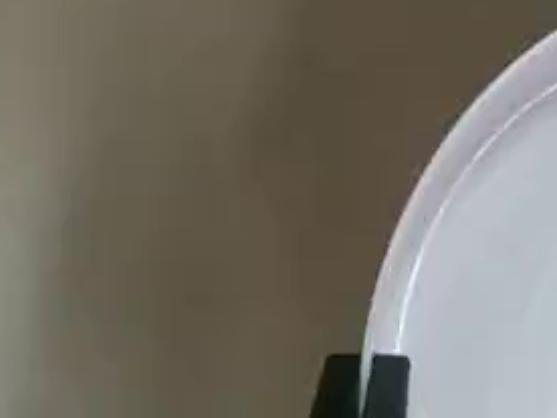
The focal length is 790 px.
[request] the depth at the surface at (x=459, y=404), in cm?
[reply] About 17.1 centimetres.
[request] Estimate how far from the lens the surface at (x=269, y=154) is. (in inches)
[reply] About 15.7 inches.
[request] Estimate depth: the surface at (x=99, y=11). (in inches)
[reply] About 14.9 inches.
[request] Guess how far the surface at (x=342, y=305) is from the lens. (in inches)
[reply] About 16.2 inches.
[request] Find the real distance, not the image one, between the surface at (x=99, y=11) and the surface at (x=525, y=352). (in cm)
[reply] About 27.8 centimetres.
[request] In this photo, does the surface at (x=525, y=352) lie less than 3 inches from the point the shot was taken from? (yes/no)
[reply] No.
